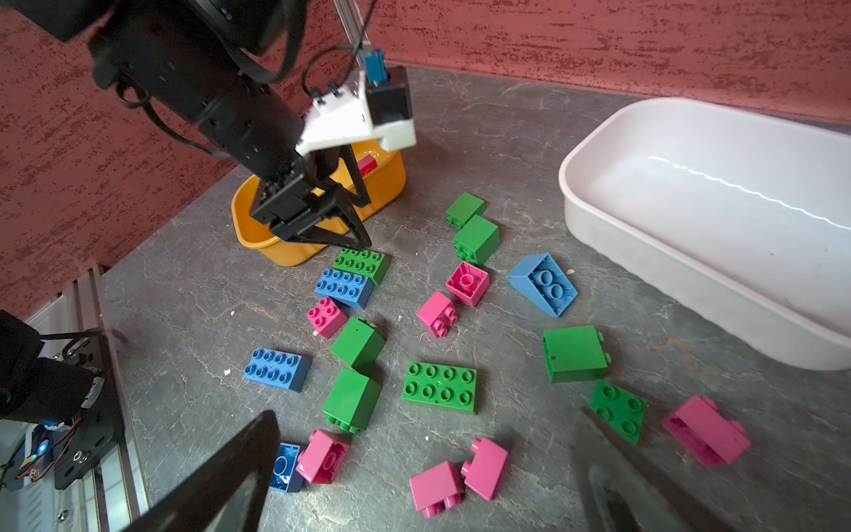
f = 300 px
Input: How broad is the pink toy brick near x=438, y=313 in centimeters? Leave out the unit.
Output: 3.1
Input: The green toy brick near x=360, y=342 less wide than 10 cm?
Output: yes
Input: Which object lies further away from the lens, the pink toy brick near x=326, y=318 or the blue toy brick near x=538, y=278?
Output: pink toy brick
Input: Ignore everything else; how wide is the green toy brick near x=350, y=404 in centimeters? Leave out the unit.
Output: 4.2
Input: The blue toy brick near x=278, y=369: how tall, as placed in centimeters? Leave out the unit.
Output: 2.2
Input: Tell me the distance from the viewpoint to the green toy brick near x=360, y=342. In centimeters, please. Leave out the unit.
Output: 28.9
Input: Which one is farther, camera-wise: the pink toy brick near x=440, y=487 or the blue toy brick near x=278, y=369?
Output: blue toy brick
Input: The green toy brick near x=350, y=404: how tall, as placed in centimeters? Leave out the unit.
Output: 3.2
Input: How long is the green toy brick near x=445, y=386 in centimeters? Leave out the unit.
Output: 6.2
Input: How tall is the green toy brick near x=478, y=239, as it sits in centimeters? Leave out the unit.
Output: 3.1
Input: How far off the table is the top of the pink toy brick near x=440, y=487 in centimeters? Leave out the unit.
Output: 3.2
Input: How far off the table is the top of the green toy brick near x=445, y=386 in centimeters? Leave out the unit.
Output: 2.4
